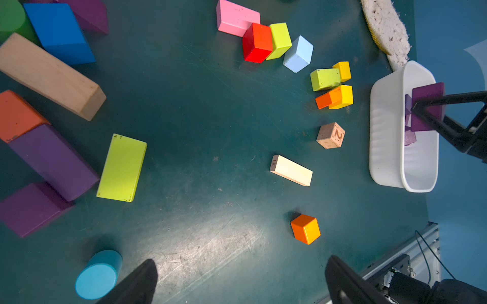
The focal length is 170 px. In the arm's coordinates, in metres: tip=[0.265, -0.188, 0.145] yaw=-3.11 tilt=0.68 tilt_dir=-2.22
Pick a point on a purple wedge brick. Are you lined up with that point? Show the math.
Purple wedge brick: at (41, 147)
Going straight down, the gripper lands at: (192, 212)
Error right in the image ≈ -0.129 m
Error up in the image ≈ 0.068 m
Image right, in the arm's axes = (cos(yaw), sin(yaw)) = (cos(-3.11), sin(-3.11)) = (-1.000, -0.032)
Image up, in the arm's axes = (-sin(yaw), cos(yaw)) = (0.032, -1.000)
Move = error right * image right + error up * image up = -0.129 * (-1.000, -0.032) + 0.068 * (0.032, -1.000) = (0.131, -0.064) m
Target = tip + move = (0.265, -0.188) + (0.131, -0.064) = (0.396, -0.252) m
Distance to move = sqrt(0.131^2 + (-0.064)^2) = 0.146 m
Lined up (within 0.02 m)? 0.146 >= 0.02, so no
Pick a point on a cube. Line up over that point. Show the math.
Cube: at (305, 226)
Going straight down, the gripper lands at: (192, 212)
Error right in the image ≈ 0.161 m
Error up in the image ≈ -0.029 m
Image right, in the arm's axes = (cos(yaw), sin(yaw)) = (cos(-3.11), sin(-3.11)) = (-1.000, -0.032)
Image up, in the arm's axes = (-sin(yaw), cos(yaw)) = (0.032, -1.000)
Move = error right * image right + error up * image up = 0.161 * (-1.000, -0.032) + (-0.029) * (0.032, -1.000) = (-0.162, 0.024) m
Target = tip + move = (0.265, -0.188) + (-0.162, 0.024) = (0.103, -0.164) m
Distance to move = sqrt((-0.162)^2 + 0.024^2) = 0.164 m
Lined up to begin with (within 0.02 m)? 0.164 >= 0.02, so no
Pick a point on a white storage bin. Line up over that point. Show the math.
White storage bin: at (401, 163)
Going straight down, the gripper lands at: (192, 212)
Error right in the image ≈ 0.365 m
Error up in the image ≈ 0.063 m
Image right, in the arm's axes = (cos(yaw), sin(yaw)) = (cos(-3.11), sin(-3.11)) = (-1.000, -0.032)
Image up, in the arm's axes = (-sin(yaw), cos(yaw)) = (0.032, -1.000)
Move = error right * image right + error up * image up = 0.365 * (-1.000, -0.032) + 0.063 * (0.032, -1.000) = (-0.363, -0.075) m
Target = tip + move = (0.265, -0.188) + (-0.363, -0.075) = (-0.098, -0.263) m
Distance to move = sqrt((-0.363)^2 + (-0.075)^2) = 0.371 m
Lined up to begin with (within 0.02 m)? 0.371 >= 0.02, so no
